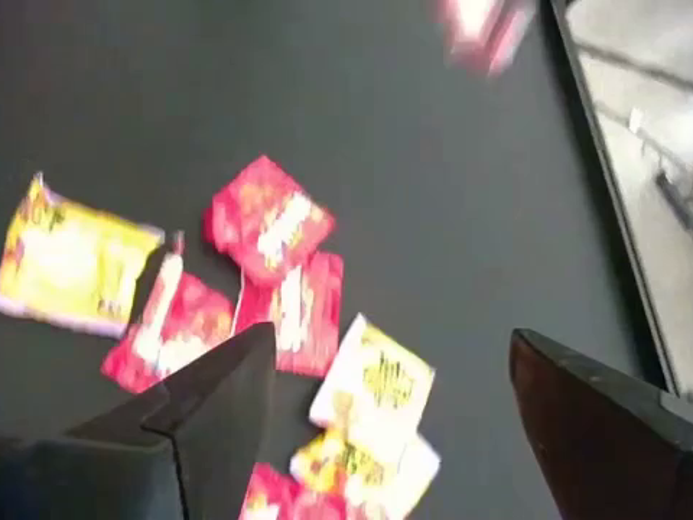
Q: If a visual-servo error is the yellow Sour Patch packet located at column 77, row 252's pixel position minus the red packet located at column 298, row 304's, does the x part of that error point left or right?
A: Left.
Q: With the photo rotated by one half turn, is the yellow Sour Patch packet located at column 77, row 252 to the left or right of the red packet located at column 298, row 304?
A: Right.
